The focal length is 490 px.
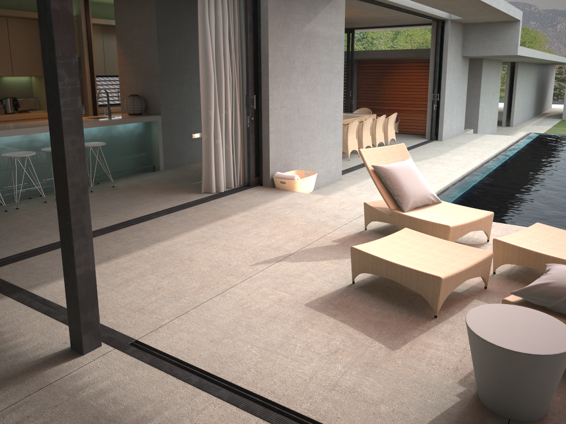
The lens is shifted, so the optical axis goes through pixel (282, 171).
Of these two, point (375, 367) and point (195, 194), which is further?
point (195, 194)

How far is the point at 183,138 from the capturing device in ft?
27.5

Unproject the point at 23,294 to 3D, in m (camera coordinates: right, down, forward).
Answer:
(-1.87, 0.89, 3.52)

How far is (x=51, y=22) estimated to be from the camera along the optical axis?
241 cm

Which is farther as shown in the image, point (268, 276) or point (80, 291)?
point (268, 276)

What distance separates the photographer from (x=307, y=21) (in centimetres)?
724

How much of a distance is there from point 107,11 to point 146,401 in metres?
9.16

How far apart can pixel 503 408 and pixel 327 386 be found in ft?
2.73

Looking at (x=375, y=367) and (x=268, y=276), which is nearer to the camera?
(x=375, y=367)

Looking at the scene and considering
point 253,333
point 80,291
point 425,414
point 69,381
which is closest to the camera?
point 425,414

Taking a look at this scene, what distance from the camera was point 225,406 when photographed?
2339 millimetres

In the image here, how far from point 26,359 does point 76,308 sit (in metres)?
0.40

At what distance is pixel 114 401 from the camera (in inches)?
93.5

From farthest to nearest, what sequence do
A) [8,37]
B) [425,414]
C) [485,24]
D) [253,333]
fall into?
[485,24] → [8,37] → [253,333] → [425,414]

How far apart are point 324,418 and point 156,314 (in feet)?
4.75

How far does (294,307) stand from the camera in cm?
337

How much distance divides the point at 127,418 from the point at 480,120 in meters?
17.1

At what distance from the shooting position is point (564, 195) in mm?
7631

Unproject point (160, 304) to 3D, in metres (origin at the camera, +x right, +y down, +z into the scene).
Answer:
(-0.86, 0.93, 3.42)

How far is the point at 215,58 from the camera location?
6.36 metres

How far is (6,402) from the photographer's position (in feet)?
7.79

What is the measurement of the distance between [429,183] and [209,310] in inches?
238

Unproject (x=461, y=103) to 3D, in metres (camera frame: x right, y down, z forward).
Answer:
(5.46, -2.06, 14.91)
